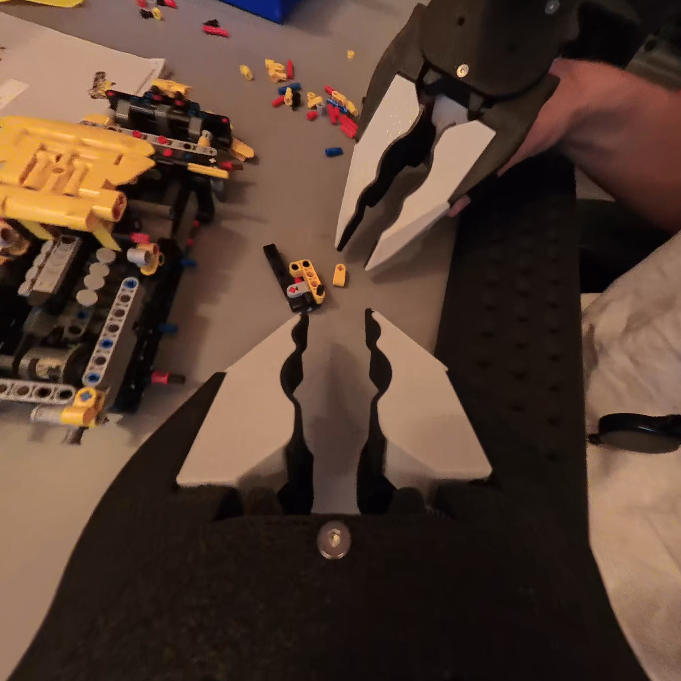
Operator: Point (573,188) or point (552,375), which one's closer?
Robot: point (552,375)
Operator: How far from the camera would you say point (141,436) is (m)? Just the number.
Robot: 0.157
Operator: Of point (189,257) and point (438,575), is the latter farther from the camera? Answer yes or no.
Robot: no
Operator: Estimate how far point (552,375) lies from point (573,188) in the physical scene. (Unit: m) Just the number.
Robot: 0.195
Operator: Please give distance of point (141,436) from point (189,257). (Unit: m) Just the number.
Robot: 0.119
Operator: How far from the camera would you say point (646,291) is (m)? Just the number.
Robot: 0.202
Operator: Looking at this photo, what's the depth of point (632,587) (m)? Just the number.
Robot: 0.158
